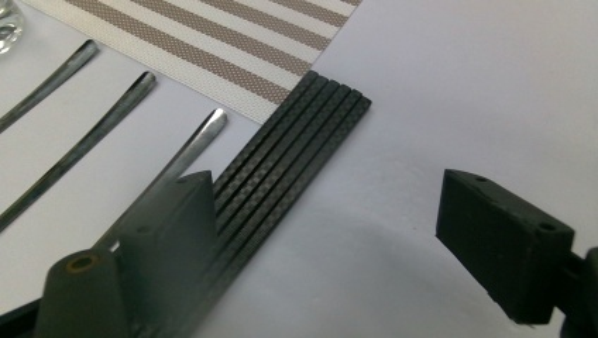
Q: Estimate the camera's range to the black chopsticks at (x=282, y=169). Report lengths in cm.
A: 14.3 cm
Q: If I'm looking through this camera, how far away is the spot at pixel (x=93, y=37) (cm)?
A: 18.7 cm
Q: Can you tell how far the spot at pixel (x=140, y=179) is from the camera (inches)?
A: 5.8 in
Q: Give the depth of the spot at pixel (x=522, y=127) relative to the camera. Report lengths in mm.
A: 155 mm
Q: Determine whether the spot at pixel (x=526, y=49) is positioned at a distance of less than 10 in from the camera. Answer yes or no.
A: yes
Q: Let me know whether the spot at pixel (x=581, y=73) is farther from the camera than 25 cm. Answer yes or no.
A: no
